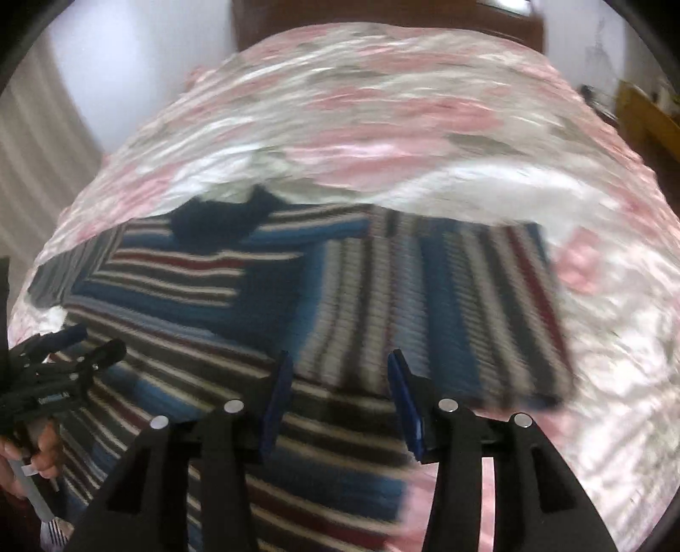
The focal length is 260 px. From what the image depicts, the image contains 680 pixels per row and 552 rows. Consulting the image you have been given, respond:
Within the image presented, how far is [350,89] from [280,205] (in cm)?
41.7

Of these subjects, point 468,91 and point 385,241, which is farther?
point 468,91

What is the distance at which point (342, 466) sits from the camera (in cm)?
13.8

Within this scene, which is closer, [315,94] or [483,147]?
[483,147]

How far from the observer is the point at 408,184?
0.272 meters

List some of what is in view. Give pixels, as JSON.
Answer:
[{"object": "curtain", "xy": [38, 144]}, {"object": "dark wooden headboard", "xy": [382, 13]}]

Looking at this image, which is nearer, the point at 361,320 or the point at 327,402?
the point at 327,402

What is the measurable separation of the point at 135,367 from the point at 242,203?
24.3 cm

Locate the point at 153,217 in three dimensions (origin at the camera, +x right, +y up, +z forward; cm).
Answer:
(-30.2, 11.6, 33.1)

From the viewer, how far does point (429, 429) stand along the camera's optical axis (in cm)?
6.7

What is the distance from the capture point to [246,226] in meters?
0.280

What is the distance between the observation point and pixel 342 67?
0.566 m

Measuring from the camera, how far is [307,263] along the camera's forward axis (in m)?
0.233

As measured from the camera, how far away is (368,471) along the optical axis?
132mm

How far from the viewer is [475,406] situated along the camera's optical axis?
0.138 metres

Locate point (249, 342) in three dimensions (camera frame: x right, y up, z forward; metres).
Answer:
(-0.074, -0.044, 0.203)

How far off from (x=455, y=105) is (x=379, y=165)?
27.5cm

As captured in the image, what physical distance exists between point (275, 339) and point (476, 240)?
197mm
